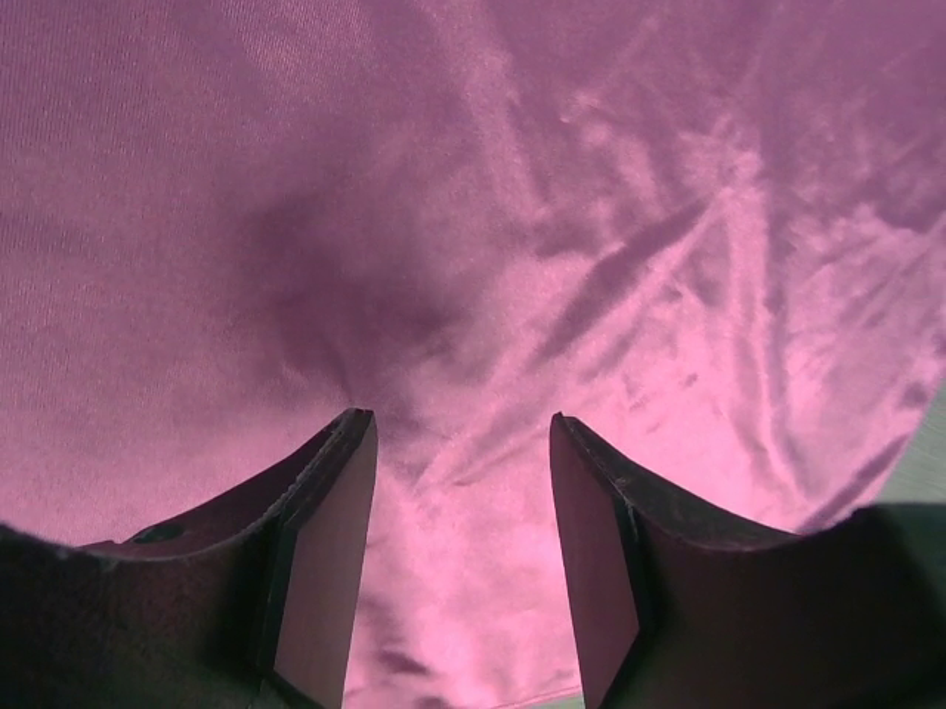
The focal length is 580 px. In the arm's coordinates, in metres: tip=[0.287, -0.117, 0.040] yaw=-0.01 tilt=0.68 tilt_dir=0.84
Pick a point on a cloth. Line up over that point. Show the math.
Cloth: pixel (464, 220)
Spot straight below the gripper: (417, 388)
Error right in the image ≈ 0.016 m
Error up in the image ≈ 0.048 m
Image right, in the arm's axes = (cos(yaw), sin(yaw)) = (cos(-0.01), sin(-0.01)) = (1.000, -0.010)
Image up, in the arm's axes = (-sin(yaw), cos(yaw)) = (0.010, 1.000)
Move = error right · image right + error up · image up = 0.016 · (1.000, -0.010) + 0.048 · (0.010, 1.000) = (0.016, 0.048) m
Goal = tip + move = (0.287, -0.117) + (0.016, 0.048) = (0.303, -0.069) m
Length of the move = √(0.016² + 0.048²) = 0.051 m
Lined up before the move (within 0.02 m)? 0.051 ≥ 0.02, so no
